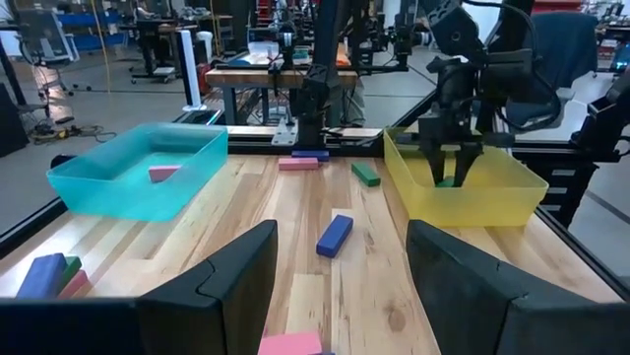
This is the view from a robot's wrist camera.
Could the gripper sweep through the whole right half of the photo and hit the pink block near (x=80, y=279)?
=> No.
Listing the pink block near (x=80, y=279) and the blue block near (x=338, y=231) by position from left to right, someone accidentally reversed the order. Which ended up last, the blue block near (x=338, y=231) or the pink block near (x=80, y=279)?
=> The pink block.
